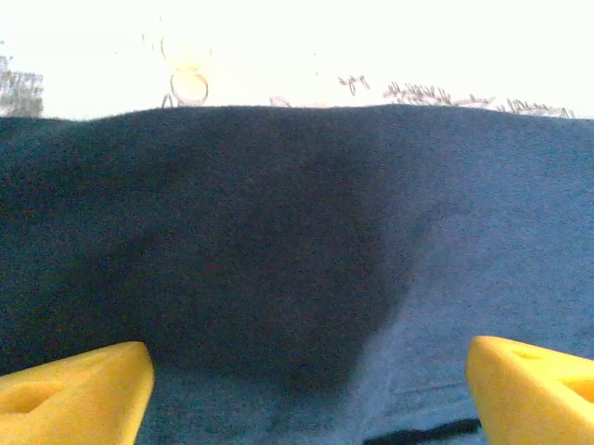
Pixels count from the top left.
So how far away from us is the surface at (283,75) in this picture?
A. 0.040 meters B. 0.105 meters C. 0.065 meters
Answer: B
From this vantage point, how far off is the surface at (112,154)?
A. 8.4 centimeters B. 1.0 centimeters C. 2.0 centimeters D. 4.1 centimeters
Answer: A
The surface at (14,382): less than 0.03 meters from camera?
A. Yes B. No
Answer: B
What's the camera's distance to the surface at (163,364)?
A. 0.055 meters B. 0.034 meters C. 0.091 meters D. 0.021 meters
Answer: C
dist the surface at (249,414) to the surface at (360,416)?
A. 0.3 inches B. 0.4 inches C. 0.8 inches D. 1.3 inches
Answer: D
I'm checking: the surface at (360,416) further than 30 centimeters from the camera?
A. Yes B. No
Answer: B
